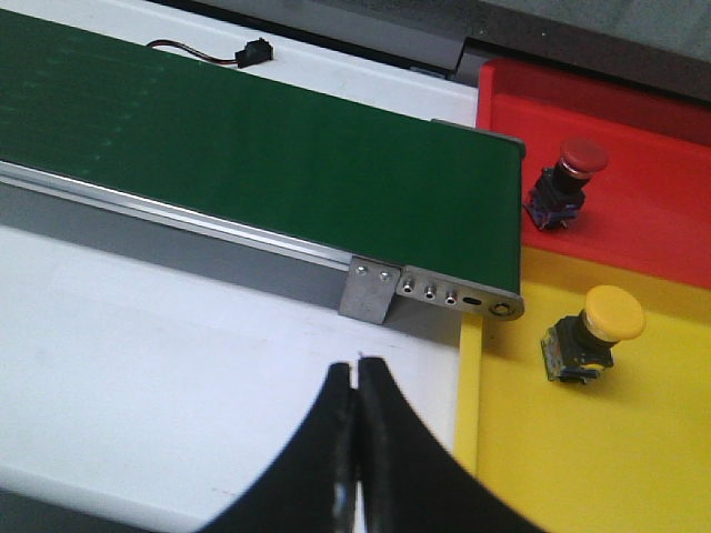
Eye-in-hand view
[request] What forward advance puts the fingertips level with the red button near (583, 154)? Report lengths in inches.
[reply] ~12.7 in
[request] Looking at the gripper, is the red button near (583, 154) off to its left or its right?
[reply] right
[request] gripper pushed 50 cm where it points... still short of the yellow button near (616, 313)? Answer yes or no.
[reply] no
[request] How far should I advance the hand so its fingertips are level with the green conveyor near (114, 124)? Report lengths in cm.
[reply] ~29.1 cm
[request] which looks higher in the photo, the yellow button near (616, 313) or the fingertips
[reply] the yellow button near (616, 313)
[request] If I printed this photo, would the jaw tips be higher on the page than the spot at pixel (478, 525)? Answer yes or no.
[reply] yes
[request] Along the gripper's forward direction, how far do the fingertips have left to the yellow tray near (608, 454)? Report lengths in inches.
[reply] ~7.4 in
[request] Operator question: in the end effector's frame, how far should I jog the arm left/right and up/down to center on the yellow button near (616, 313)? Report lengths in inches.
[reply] right by 6.3 in, then down by 3.2 in
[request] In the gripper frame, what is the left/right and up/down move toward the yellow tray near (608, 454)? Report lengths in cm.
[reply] right by 16.5 cm, then down by 17.7 cm
